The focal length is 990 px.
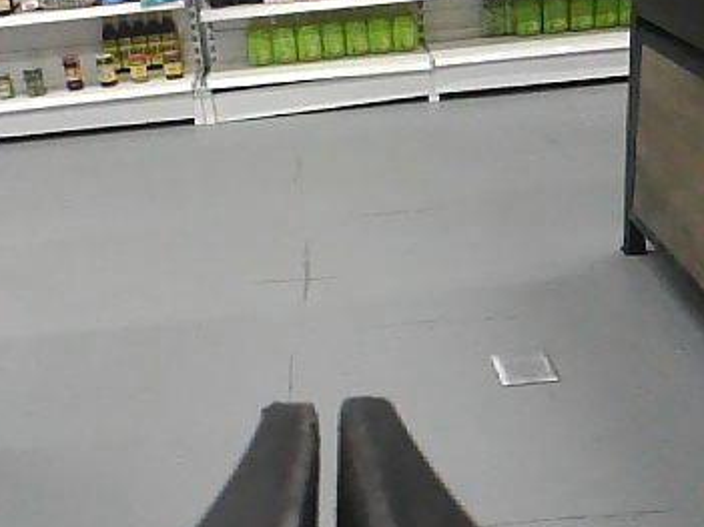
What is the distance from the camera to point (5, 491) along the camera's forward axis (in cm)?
177.5

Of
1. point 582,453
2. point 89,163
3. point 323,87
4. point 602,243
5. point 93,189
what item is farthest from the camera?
point 323,87

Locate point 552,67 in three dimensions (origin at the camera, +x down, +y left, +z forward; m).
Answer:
(-0.782, -0.793, 3.953)

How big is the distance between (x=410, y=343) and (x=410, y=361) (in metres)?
0.079

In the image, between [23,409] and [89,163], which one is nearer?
[23,409]

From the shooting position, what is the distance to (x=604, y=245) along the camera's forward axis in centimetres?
255.0

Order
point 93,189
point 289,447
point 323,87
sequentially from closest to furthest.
point 289,447 → point 93,189 → point 323,87

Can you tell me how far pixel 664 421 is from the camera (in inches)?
71.51

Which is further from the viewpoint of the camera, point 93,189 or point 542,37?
point 542,37

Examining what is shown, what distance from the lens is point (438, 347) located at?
2131 millimetres

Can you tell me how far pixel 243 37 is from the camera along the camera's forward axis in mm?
4109

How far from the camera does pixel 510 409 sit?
6.211 ft

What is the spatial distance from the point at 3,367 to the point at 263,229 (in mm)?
890

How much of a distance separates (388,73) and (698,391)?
7.588ft

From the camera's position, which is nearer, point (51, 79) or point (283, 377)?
point (283, 377)

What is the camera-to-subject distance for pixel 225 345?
2.213 m

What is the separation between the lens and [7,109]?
386.7 centimetres

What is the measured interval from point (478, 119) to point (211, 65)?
3.886 feet

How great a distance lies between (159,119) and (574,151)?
1662 millimetres

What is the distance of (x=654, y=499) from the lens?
1621 millimetres

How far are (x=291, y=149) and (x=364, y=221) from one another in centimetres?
80.0

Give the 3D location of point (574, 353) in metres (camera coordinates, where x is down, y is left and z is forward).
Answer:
(0.185, -0.455, 2.068)

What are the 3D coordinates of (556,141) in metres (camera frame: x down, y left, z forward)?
(-0.415, -0.688, 3.375)
